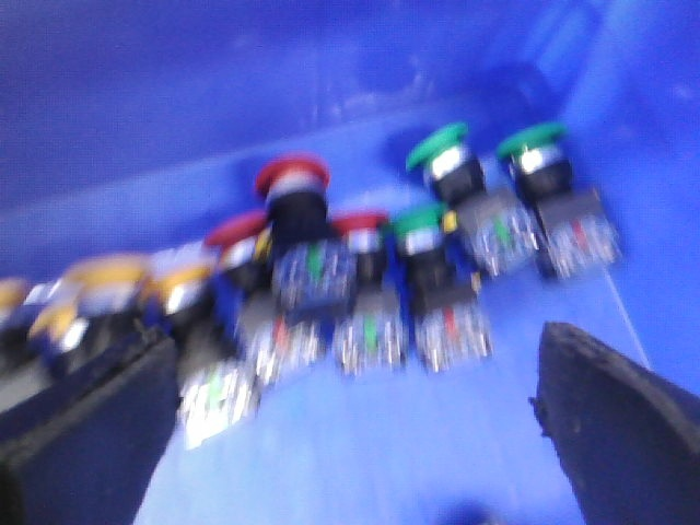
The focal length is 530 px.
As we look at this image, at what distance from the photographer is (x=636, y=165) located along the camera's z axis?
25.6 centimetres

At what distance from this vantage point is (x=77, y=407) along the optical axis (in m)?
0.07

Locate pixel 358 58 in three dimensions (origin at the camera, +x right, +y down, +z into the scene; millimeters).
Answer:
(3, -83, 247)

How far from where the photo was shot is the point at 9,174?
0.25 m

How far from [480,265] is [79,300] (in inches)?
7.39

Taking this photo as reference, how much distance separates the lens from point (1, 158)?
233mm

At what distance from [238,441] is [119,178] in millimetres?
148

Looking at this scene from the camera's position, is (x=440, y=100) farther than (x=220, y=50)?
Yes

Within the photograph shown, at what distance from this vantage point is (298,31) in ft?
0.71

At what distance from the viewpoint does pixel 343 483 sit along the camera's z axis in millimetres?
262

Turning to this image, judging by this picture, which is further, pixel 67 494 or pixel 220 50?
pixel 220 50

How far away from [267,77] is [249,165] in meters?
0.07

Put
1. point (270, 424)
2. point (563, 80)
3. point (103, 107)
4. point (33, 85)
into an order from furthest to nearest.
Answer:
point (563, 80) > point (270, 424) > point (103, 107) > point (33, 85)

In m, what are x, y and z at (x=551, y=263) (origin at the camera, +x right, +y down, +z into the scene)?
(0.103, 0.013, 0.277)

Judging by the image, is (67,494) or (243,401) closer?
(67,494)

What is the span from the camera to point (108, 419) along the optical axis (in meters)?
0.08

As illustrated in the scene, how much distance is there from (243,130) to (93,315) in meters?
0.11

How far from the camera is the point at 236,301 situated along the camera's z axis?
268 mm

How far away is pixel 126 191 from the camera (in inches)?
11.41

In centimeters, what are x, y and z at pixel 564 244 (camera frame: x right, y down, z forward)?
(10.9, 0.3, 27.5)

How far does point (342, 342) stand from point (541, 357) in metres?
0.16

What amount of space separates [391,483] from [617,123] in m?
0.21

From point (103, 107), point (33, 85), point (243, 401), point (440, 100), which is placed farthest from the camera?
point (440, 100)
